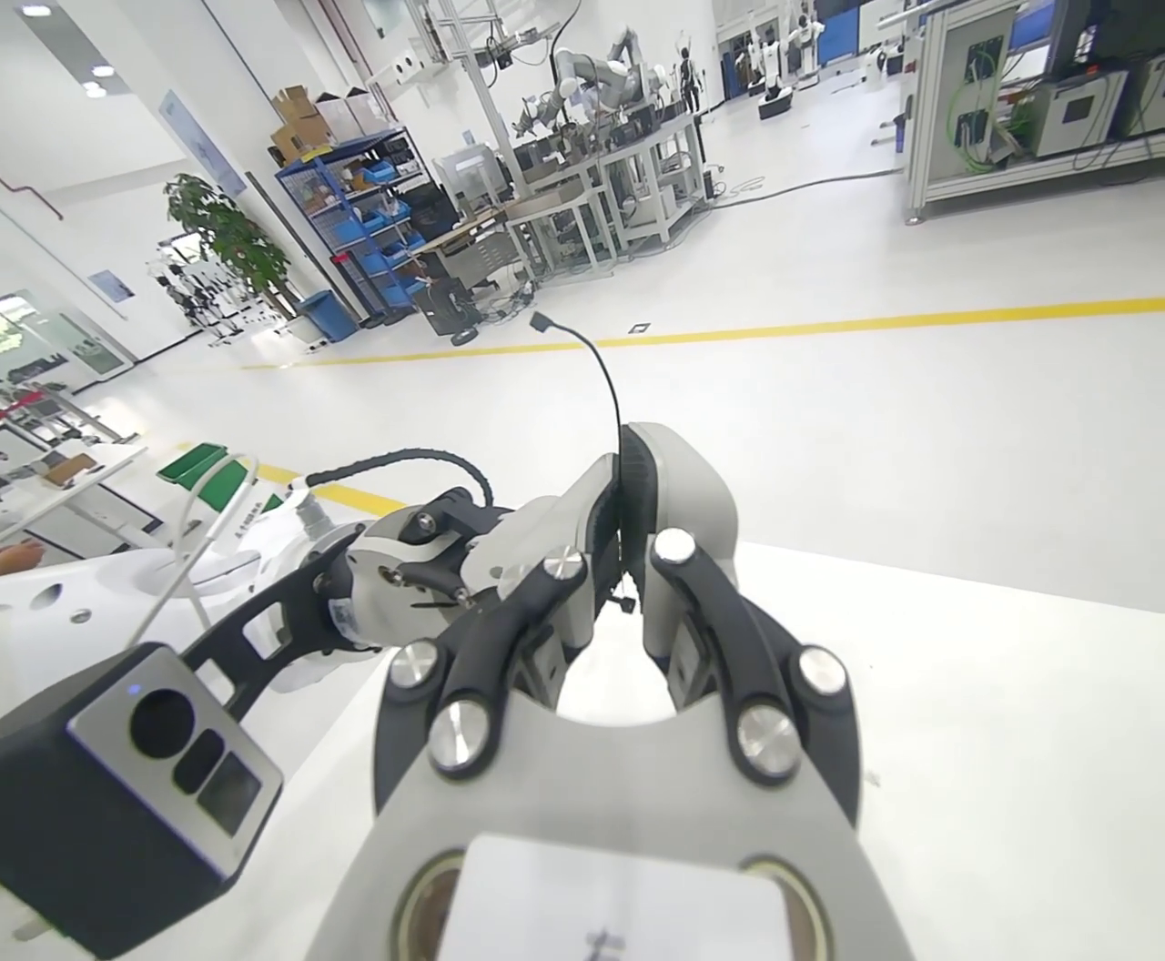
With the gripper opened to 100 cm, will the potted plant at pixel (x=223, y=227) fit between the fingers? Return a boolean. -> true
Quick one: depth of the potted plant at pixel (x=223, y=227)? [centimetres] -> I'd say 464.5 cm.
